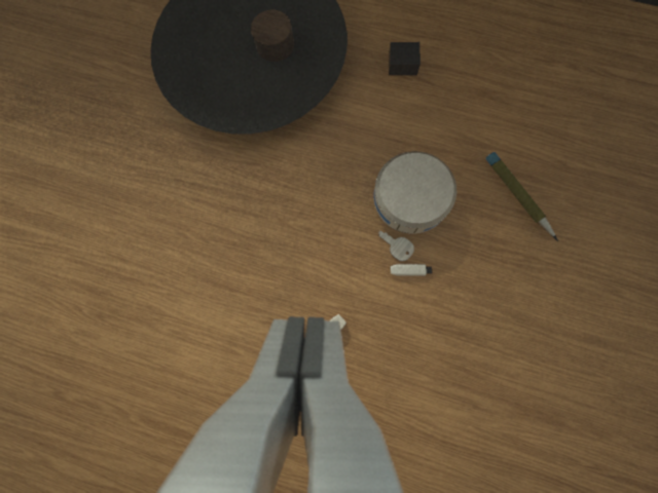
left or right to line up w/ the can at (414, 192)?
right

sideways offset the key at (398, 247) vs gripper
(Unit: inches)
3.1 to the right

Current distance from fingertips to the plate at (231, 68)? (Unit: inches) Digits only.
17.5

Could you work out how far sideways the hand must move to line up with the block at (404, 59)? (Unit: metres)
0.088 to the right

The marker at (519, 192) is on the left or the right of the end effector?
right

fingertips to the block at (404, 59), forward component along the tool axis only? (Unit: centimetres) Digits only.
39.2

